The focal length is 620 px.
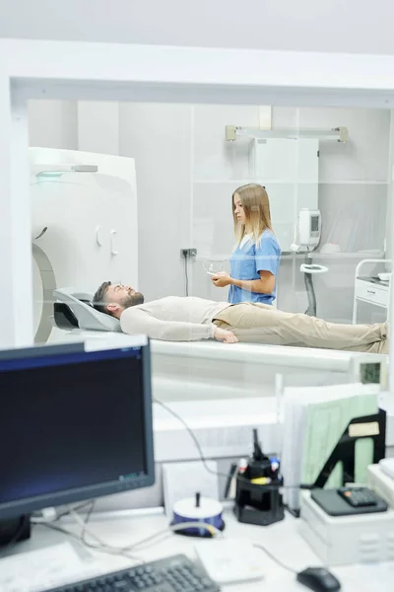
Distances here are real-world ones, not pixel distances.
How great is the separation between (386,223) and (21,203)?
329 centimetres

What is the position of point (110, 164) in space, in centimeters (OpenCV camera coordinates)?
(-47, -71, 334)

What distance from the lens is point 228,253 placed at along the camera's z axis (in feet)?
11.5

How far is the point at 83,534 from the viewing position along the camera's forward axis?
126 centimetres

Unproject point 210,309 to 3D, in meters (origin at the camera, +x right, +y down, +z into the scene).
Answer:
(0.07, 0.07, 3.18)

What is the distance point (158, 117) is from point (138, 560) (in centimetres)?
375

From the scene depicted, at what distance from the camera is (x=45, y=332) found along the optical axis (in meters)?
2.60

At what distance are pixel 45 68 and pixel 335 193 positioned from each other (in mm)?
3497

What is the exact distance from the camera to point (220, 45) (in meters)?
1.47

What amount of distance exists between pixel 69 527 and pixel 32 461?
0.77 feet

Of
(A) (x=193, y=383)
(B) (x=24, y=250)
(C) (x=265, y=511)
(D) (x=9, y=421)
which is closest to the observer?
(D) (x=9, y=421)

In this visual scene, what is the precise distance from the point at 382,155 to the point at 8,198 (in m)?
3.97

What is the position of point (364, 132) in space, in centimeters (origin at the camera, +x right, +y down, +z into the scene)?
(131, -127, 478)

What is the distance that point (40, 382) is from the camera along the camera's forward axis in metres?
1.14

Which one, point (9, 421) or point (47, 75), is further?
point (47, 75)

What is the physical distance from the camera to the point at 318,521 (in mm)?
1197

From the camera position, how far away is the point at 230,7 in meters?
1.45

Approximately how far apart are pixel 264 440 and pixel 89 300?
1.83 metres

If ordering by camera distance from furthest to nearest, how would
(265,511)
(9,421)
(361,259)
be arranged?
(361,259)
(265,511)
(9,421)

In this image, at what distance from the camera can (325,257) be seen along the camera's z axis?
14.0 feet

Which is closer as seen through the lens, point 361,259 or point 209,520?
point 209,520

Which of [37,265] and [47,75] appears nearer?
[47,75]

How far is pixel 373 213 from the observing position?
174 inches
